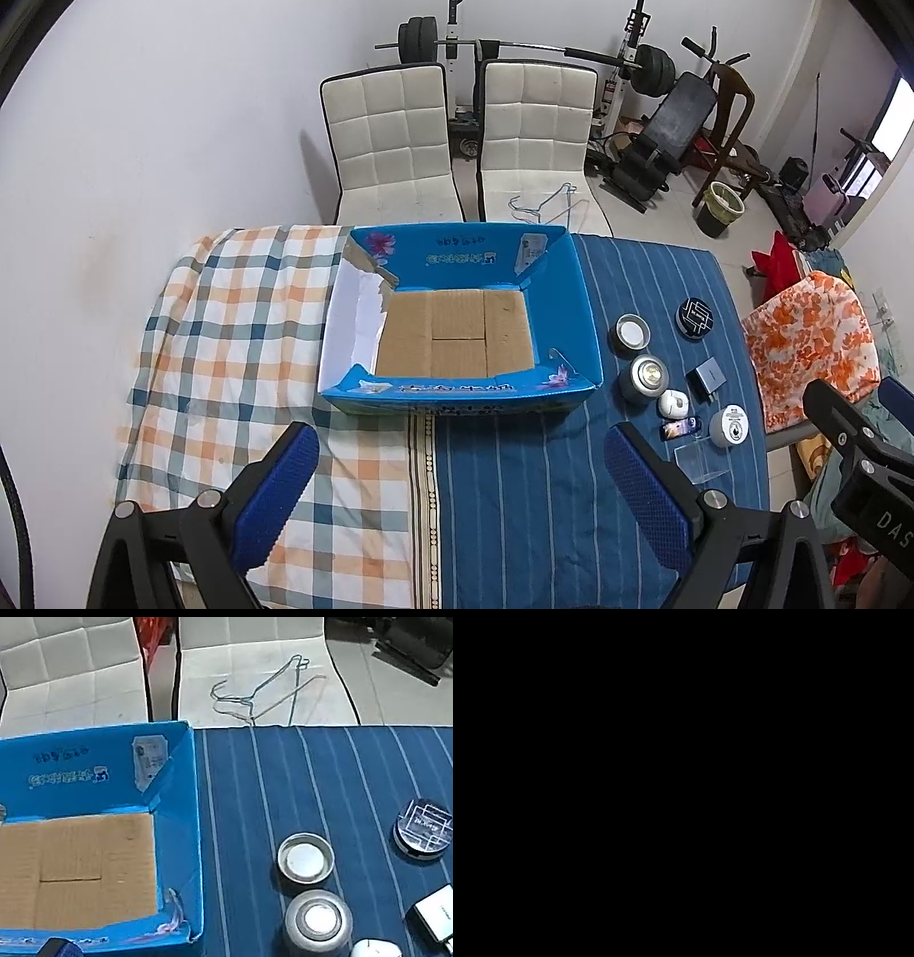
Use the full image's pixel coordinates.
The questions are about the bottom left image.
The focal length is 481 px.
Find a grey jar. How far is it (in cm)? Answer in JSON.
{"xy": [318, 925], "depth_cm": 47.7}
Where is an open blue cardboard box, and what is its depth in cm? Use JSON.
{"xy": [182, 822], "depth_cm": 50.2}
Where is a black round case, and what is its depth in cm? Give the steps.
Position in the image: (421, 828)
Opposite edges: (397, 817), (451, 844)
Span in pixels = sqrt((451 - 397)^2 + (844 - 817)^2) = 60 px
Real span: about 7.6 cm
Depth = focal length * real span / span in pixels = 481 * 7.6 / 60 = 60.9 cm
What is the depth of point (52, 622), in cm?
108.2
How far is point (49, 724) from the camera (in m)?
1.10
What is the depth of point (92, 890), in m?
0.53
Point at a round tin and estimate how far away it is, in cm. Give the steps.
Position in the image: (307, 859)
Opposite edges: (276, 859), (333, 859)
Span in pixels = 333 - 276 = 57 px
Real span: about 6.7 cm
Depth = focal length * real span / span in pixels = 481 * 6.7 / 57 = 56.5 cm
